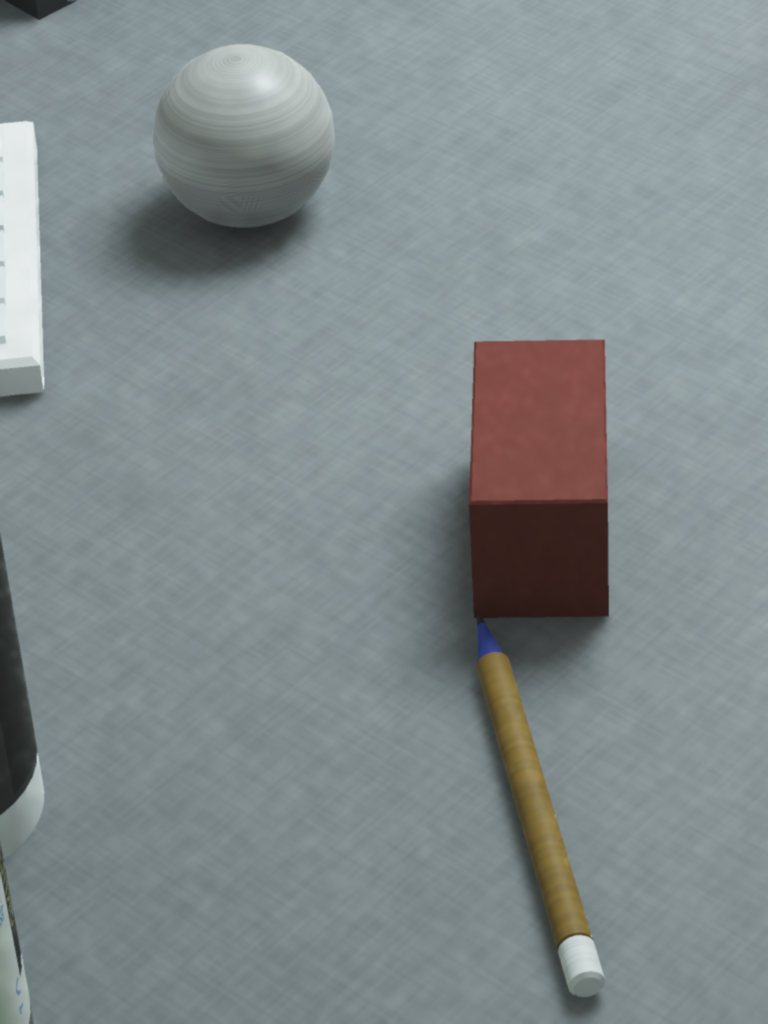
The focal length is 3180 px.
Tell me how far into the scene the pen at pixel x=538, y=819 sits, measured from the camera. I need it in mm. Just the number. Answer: 790
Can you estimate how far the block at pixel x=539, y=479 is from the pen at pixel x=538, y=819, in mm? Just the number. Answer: 98
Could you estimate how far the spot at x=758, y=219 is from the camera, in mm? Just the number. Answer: 994
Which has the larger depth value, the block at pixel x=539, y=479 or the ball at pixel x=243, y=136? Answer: ball
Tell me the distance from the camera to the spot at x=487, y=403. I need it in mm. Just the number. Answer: 864
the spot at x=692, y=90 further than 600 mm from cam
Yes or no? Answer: yes
